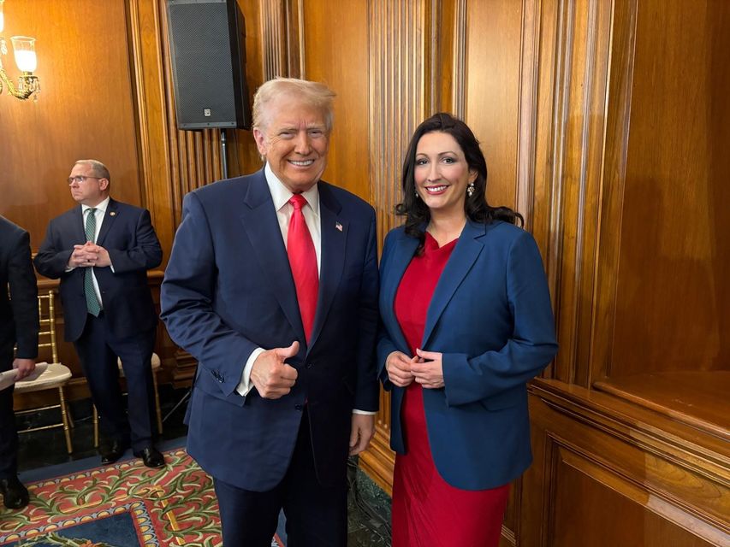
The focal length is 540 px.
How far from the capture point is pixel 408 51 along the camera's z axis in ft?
7.45

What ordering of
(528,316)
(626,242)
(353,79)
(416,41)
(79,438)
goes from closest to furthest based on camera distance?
(528,316) → (626,242) → (416,41) → (353,79) → (79,438)

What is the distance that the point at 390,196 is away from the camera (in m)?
2.51

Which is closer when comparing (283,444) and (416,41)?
(283,444)

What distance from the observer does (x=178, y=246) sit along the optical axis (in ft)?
4.68

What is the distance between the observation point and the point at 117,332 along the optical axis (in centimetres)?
320

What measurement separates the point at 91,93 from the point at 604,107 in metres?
3.68

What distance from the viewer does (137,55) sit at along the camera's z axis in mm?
3994

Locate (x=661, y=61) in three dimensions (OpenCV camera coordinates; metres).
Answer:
(0.87, -0.62, 1.59)

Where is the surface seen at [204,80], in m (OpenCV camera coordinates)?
(-1.07, -1.29, 3.61)

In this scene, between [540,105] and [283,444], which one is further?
[540,105]

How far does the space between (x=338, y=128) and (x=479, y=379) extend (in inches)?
80.0

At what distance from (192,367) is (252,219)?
10.2 feet

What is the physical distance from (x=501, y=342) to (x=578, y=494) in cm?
66

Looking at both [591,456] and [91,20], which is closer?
[591,456]

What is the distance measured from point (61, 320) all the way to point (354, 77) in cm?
273

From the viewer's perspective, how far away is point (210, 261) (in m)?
1.42

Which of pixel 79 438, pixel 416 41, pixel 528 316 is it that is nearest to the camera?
pixel 528 316

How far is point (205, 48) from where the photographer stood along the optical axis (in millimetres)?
3553

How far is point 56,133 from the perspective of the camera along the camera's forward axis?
387 cm

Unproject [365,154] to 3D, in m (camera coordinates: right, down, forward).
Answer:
(0.00, -0.61, 2.78)

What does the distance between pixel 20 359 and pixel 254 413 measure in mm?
1844

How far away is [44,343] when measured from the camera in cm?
381
